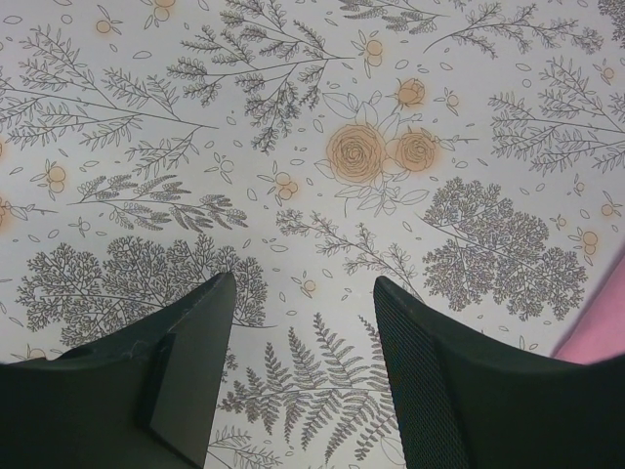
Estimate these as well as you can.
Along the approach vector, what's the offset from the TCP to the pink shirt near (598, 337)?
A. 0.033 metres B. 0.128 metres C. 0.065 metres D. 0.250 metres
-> A.
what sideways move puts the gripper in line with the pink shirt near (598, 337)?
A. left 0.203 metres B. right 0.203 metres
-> B.
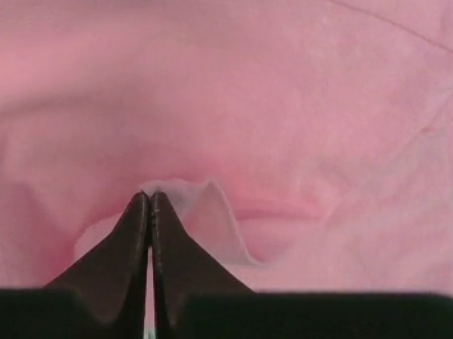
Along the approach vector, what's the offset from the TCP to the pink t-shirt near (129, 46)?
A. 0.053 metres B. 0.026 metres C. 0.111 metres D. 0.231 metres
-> A.
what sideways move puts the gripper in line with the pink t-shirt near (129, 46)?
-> Left 0.008 metres
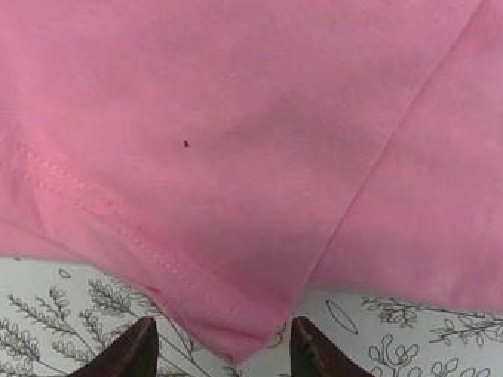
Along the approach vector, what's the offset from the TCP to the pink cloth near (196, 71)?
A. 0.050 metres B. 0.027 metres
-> A.
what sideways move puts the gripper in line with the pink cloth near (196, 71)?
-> Left 0.007 metres
